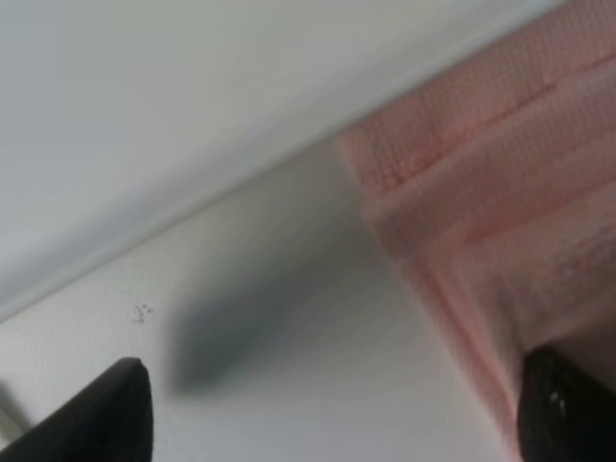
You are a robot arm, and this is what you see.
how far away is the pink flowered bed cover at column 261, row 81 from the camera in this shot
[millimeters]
I'd need a view that shows the pink flowered bed cover, and this one doesn't.
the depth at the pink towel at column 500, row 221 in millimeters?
Approx. 116 mm.
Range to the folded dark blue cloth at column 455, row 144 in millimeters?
This photo doesn't show any folded dark blue cloth.
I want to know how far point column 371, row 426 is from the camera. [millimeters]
Approx. 134 mm.
